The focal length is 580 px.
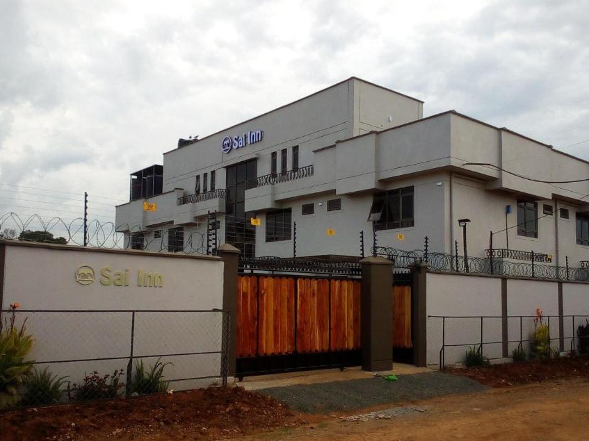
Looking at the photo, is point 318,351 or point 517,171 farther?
point 517,171

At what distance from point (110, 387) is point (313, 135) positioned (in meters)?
23.5

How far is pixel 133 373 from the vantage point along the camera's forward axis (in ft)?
35.8

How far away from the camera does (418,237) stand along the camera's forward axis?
84.5 feet

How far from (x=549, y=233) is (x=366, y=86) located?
1241 cm

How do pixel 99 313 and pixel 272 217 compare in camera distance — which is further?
pixel 272 217

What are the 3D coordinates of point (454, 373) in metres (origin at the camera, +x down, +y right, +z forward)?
(4.26, 4.45, 16.14)

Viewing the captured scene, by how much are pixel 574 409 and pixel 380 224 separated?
16.1 m

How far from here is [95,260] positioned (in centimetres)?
1082

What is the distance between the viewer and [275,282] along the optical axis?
45.7 ft

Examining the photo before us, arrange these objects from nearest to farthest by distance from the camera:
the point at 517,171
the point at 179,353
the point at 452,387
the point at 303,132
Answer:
the point at 179,353 → the point at 452,387 → the point at 517,171 → the point at 303,132

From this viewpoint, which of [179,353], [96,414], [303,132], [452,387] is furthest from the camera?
[303,132]

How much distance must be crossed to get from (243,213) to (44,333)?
2684 cm

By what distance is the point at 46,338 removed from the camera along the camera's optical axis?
9.94 m

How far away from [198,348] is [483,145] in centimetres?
1817

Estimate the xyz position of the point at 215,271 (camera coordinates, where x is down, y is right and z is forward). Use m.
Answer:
(1.11, -1.72, 12.58)

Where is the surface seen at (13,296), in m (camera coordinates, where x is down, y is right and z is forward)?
(1.29, -4.80, 9.74)

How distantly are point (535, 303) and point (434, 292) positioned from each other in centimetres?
616

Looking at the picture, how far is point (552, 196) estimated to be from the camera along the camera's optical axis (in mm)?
30798

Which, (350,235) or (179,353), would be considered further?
(350,235)

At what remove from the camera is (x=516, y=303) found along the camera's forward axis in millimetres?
20745

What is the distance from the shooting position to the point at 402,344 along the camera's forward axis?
17.1 metres

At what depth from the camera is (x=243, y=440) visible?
8.83 metres
